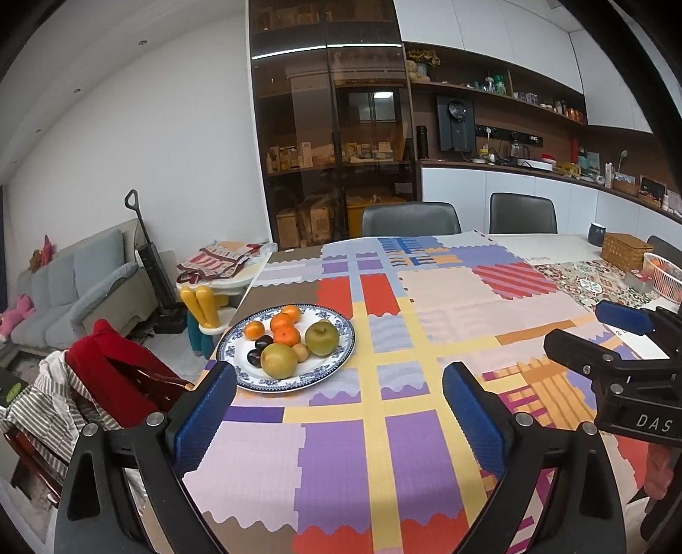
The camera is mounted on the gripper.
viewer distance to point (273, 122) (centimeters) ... 126.2
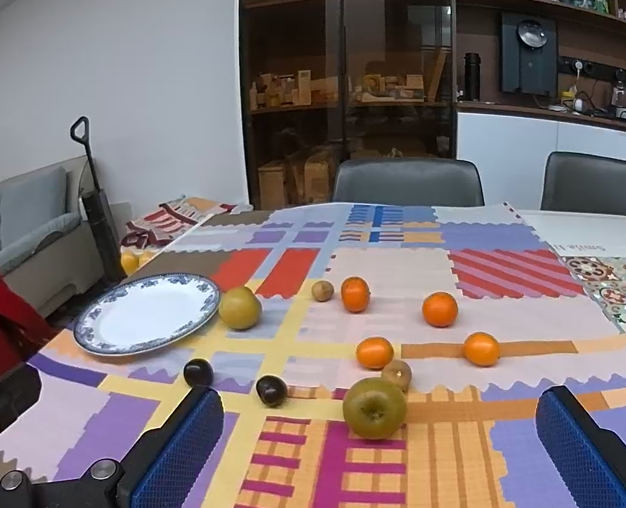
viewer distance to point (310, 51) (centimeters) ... 140.8
